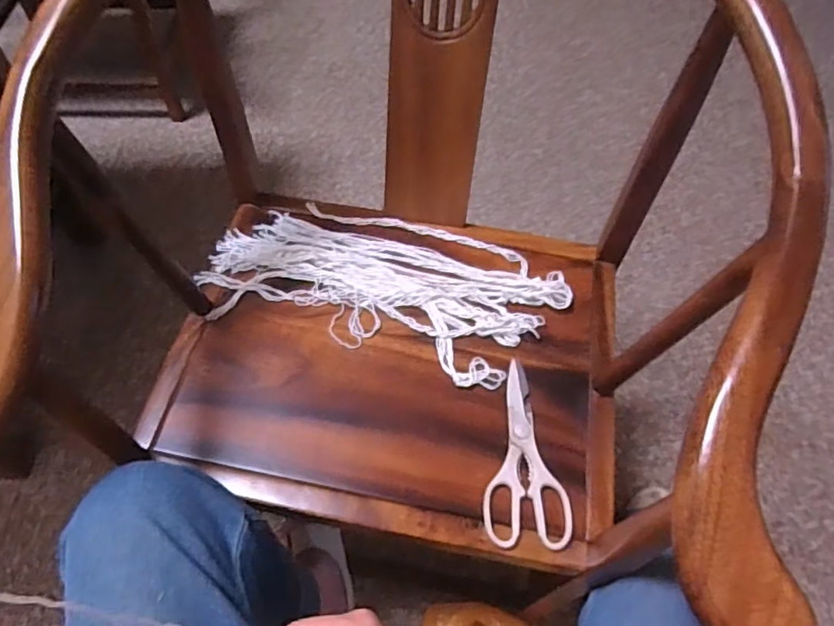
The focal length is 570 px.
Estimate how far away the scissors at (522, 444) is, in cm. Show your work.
Edges: (514, 359), (513, 548)
Real size across the line of sight ≈ 19.6 cm
Size in the image = √((514 - 513)² + (548 - 359)²) = 189 px
Depth = focal length × real size / size in the image = 570 × 19.6 / 189 = 59.1 cm
